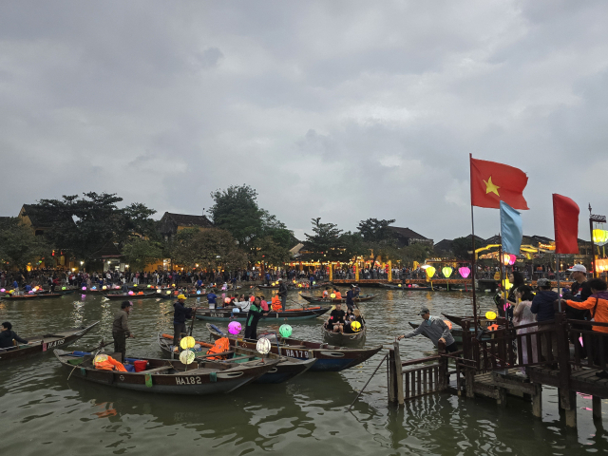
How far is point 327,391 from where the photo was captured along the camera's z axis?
9.59 metres

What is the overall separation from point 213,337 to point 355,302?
1531 centimetres

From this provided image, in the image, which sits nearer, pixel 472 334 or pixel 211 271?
pixel 472 334

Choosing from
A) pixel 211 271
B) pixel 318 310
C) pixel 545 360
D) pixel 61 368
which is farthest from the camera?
pixel 211 271

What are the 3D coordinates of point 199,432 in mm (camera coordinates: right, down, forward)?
(-1923, 3784, 7398)

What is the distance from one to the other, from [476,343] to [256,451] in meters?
4.73

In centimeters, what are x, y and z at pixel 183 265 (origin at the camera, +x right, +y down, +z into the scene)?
(-1337, 417, 4453)

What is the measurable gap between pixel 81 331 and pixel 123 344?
490 centimetres

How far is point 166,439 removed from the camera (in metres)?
7.15

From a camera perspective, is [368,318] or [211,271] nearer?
[368,318]

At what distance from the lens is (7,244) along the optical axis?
39938mm

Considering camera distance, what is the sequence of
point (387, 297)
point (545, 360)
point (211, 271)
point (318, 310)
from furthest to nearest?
point (211, 271)
point (387, 297)
point (318, 310)
point (545, 360)

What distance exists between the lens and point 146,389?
905 cm

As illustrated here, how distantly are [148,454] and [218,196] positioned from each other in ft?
171

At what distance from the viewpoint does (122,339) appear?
10.7 meters

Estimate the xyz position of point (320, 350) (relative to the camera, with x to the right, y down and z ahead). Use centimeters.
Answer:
(43, 315, 1032)

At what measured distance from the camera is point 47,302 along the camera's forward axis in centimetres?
2961

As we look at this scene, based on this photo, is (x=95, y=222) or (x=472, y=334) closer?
(x=472, y=334)

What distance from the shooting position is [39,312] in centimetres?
2438

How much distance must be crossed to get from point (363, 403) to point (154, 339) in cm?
1030

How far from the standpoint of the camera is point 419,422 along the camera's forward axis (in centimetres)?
763

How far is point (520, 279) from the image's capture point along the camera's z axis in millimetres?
9359

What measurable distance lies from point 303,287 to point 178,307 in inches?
1220
